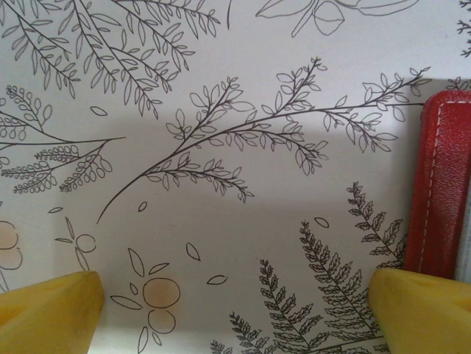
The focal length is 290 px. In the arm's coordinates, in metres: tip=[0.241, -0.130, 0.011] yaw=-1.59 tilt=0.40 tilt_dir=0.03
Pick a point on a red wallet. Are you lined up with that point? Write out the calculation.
Red wallet: at (444, 164)
Spot straight below the gripper: (243, 281)
Offset right in the image ~ 0.059 m
Offset up in the image ~ 0.038 m
Image right, in the arm's axes = (cos(yaw), sin(yaw)) = (cos(-1.59), sin(-1.59)) = (-0.019, -1.000)
Image up, in the arm's axes = (-sin(yaw), cos(yaw)) = (1.000, -0.019)
Move = offset right * image right + offset up * image up = 0.059 * (-0.019, -1.000) + 0.038 * (1.000, -0.019) = (0.037, -0.060) m
New position = tip + move = (0.241, -0.130) + (0.037, -0.060) = (0.278, -0.190) m
Distance to move = sqrt(0.037**2 + (-0.060)**2) = 0.070 m
Lined up (within 0.02 m)? 0.070 >= 0.02, so no
